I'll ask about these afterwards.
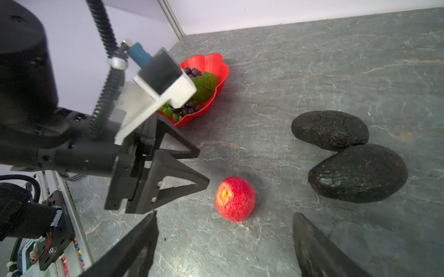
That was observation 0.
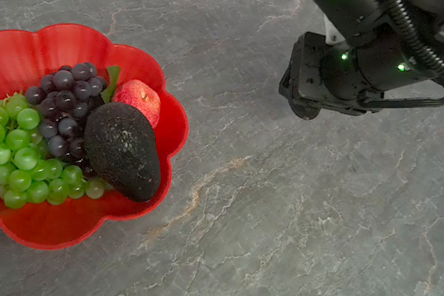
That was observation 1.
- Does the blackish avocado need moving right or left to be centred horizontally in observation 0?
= left
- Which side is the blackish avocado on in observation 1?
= left
